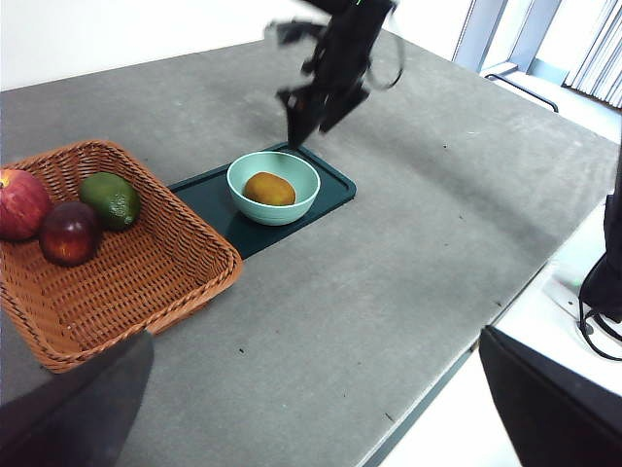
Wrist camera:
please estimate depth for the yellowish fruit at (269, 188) 571 millimeters from the camera.
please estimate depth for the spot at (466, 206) 687 millimeters from the camera.
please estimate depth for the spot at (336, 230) 606 millimeters from the camera.
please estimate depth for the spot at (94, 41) 780 millimeters from the camera.
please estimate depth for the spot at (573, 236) 673 millimeters from the camera.
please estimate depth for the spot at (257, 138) 738 millimeters from the camera.
